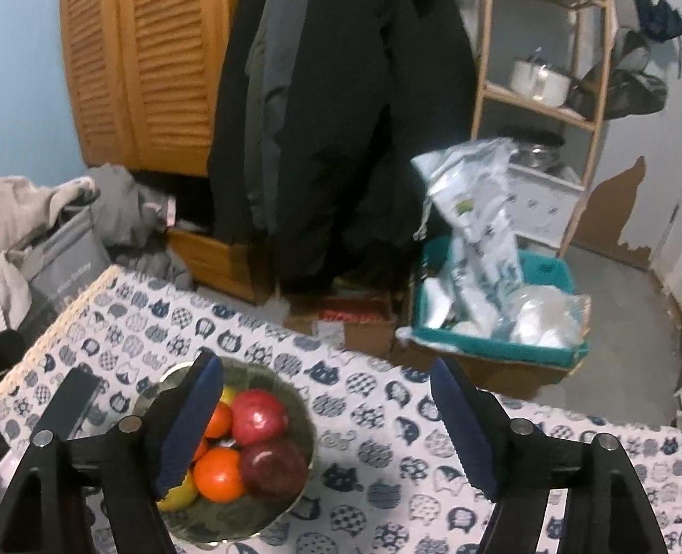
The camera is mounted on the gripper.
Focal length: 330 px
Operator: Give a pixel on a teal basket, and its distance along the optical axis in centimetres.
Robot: 549,267, 66.5 cm
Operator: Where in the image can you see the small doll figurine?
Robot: I don't see a small doll figurine.
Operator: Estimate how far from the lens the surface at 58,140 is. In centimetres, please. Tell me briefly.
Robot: Along the camera's viewing axis, the surface at 58,140 is 77.9 cm out.
